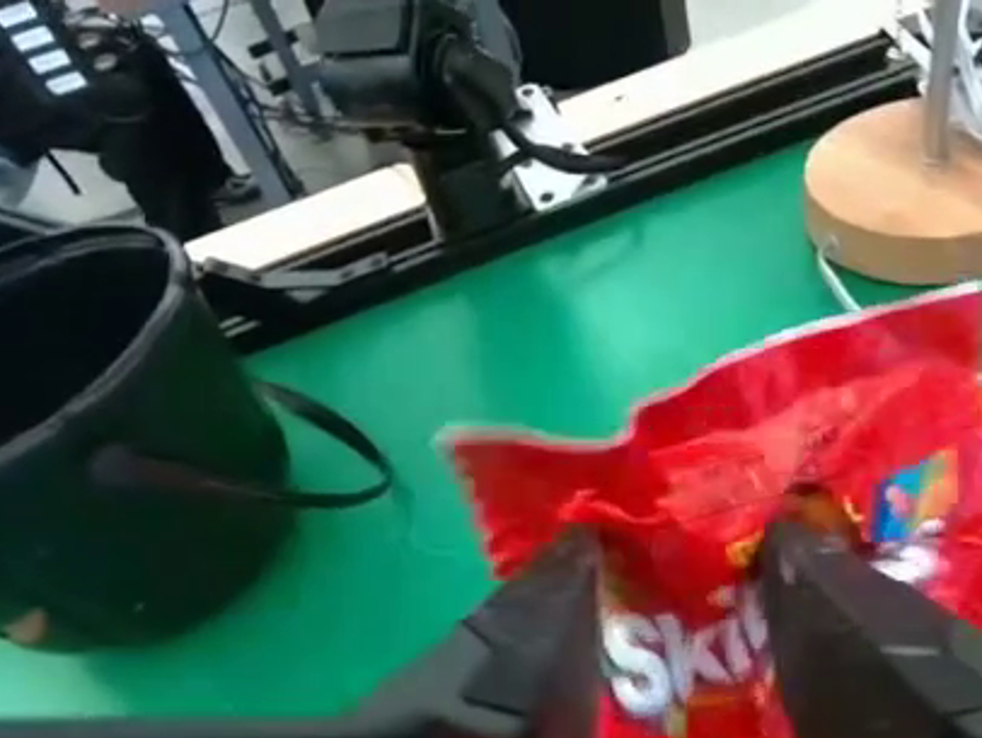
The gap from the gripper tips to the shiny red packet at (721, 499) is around one centimetre.
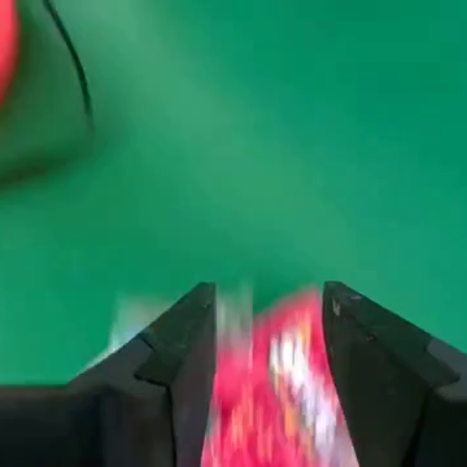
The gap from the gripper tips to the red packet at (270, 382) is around nine centimetres.
